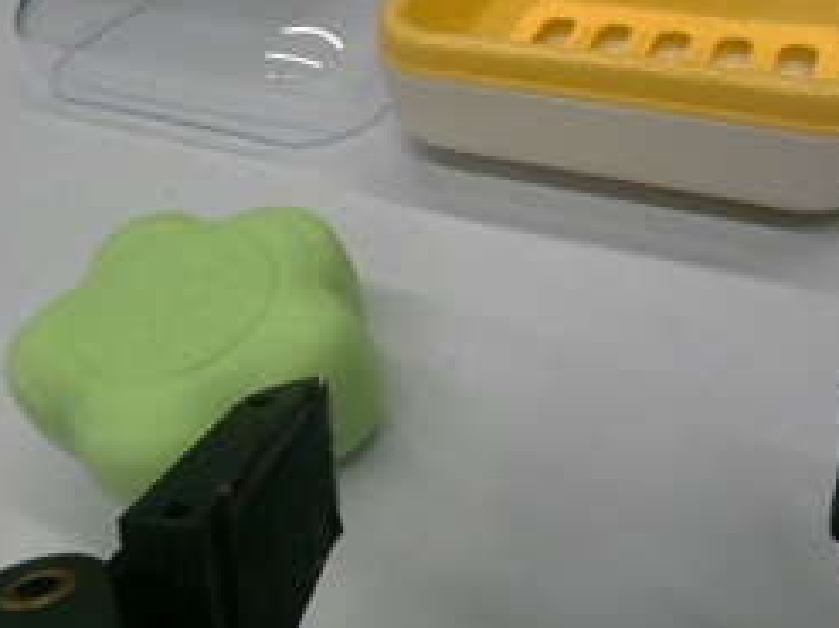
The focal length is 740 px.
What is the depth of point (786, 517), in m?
0.13
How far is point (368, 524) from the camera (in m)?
0.14
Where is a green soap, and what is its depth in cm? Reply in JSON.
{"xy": [208, 314], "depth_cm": 12.7}
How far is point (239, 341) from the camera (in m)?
0.12
